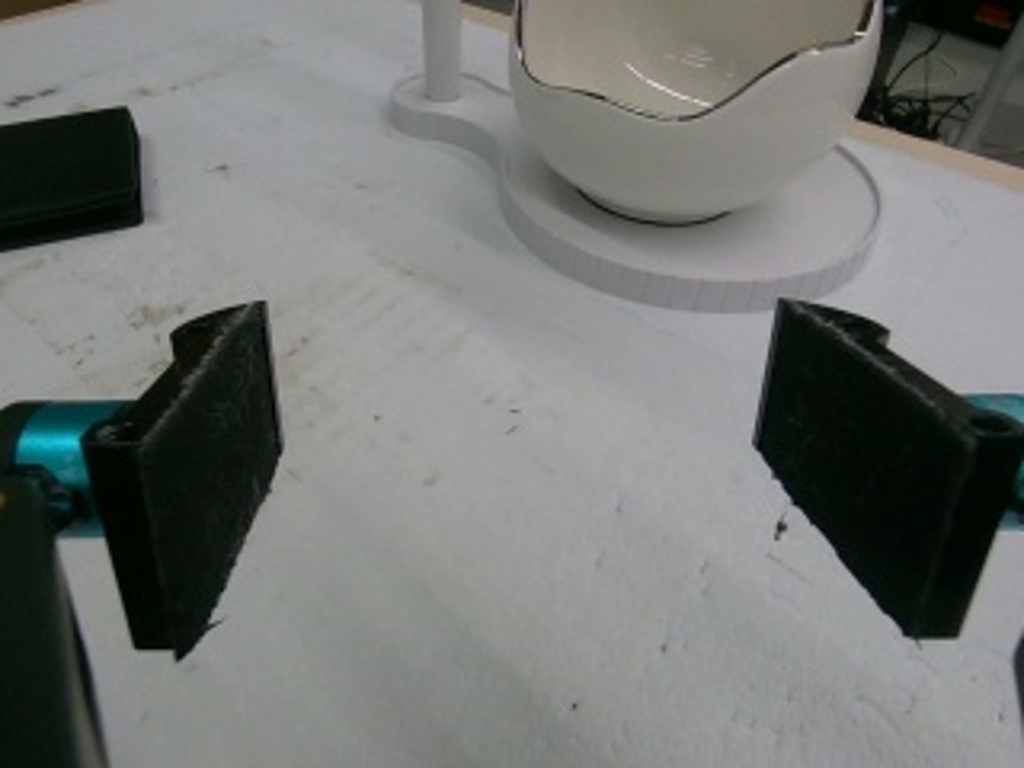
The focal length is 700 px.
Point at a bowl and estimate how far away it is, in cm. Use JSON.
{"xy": [721, 72], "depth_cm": 30.7}
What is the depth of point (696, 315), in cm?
26.5
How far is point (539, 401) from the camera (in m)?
0.232
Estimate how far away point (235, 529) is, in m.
0.094
